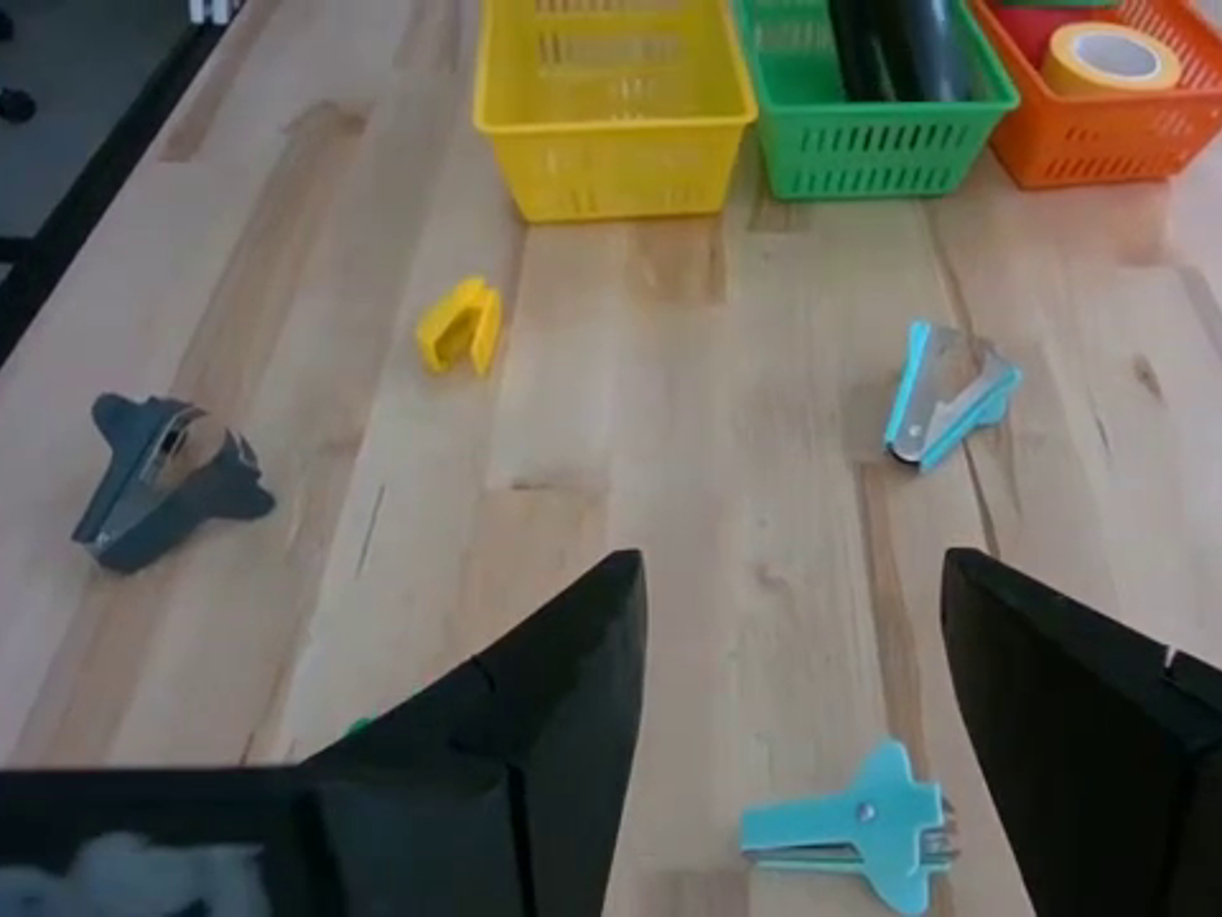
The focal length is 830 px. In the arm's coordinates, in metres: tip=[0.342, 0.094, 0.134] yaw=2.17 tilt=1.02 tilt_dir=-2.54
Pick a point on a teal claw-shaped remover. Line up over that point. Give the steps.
Teal claw-shaped remover: at (859, 829)
Going straight down, the gripper lands at: (780, 828)
Error right in the image ≈ 0.019 m
Error up in the image ≈ -0.002 m
Image right, in the arm's axes = (cos(yaw), sin(yaw)) = (cos(2.17), sin(2.17)) = (-0.564, 0.826)
Image up, in the arm's axes = (-sin(yaw), cos(yaw)) = (-0.826, -0.564)
Move = error right × image right + error up × image up = 0.019 × (-0.564, 0.826) + (-0.002) × (-0.826, -0.564) = (-0.009, 0.017) m
Goal = tip + move = (0.342, 0.094) + (-0.009, 0.017) = (0.333, 0.111) m
Length of the move = √((-0.009)² + 0.017²) = 0.019 m
Lined up before the move (within 0.02 m)? 0.019 < 0.02, so yes
